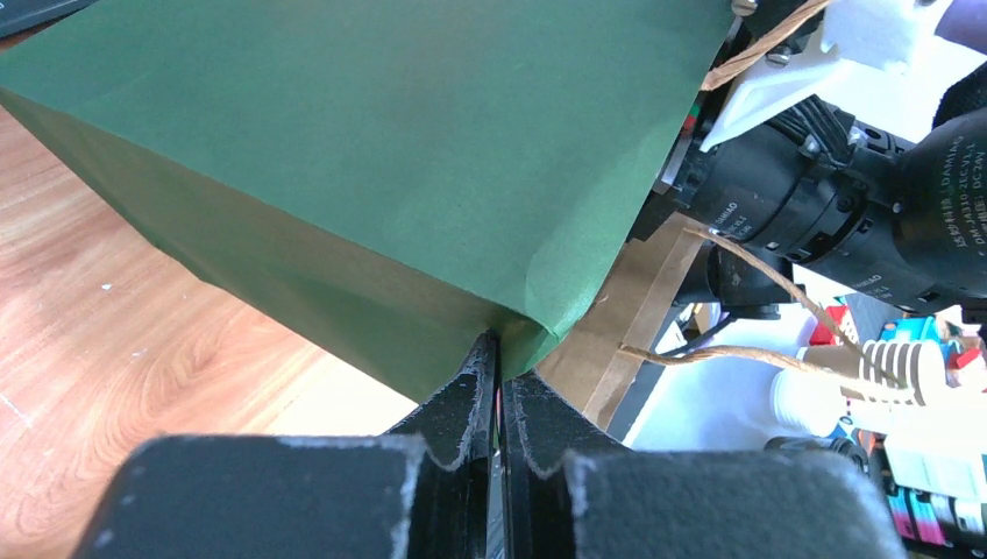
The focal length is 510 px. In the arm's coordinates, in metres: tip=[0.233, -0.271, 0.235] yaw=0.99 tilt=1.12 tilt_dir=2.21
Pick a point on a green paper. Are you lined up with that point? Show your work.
Green paper: at (382, 157)
Spot straight below the gripper: (299, 340)
Gap right in the picture ≈ -0.036 m (measured in the arm's xy plane; from this camera angle, the point appears right of the landing spot)
Gap up in the picture ≈ 0.051 m
Picture right, in the arm's axes = (cos(yaw), sin(yaw)) = (cos(0.99), sin(0.99)) = (0.549, 0.836)
Picture up, in the arm's axes = (-sin(yaw), cos(yaw)) = (-0.836, 0.549)
Move = gap right × picture right + gap up × picture up = -0.036 × (0.549, 0.836) + 0.051 × (-0.836, 0.549) = (-0.062, -0.002) m
Goal = tip + move = (0.233, -0.271) + (-0.062, -0.002) = (0.171, -0.273) m
Distance to move = √((-0.062)² + (-0.002)²) = 0.062 m
Lined up (within 0.02 m)? 0.062 ≥ 0.02, so no
